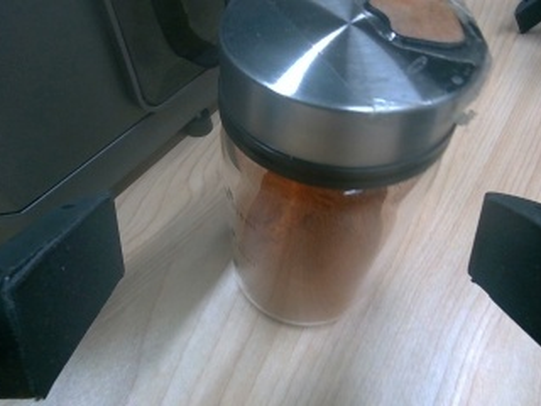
* **distance the surface at column 171, row 378 to the surface at column 499, row 142:** 16.6 cm
* **distance from camera to the surface at column 60, row 389:** 10.5 cm
* **the surface at column 212, row 296 camera depth:** 12.3 cm
* **nearer the camera, the surface at column 176, row 320 or the surface at column 499, row 142:** The surface at column 176, row 320
* **depth at the surface at column 486, row 139:** 16.7 cm
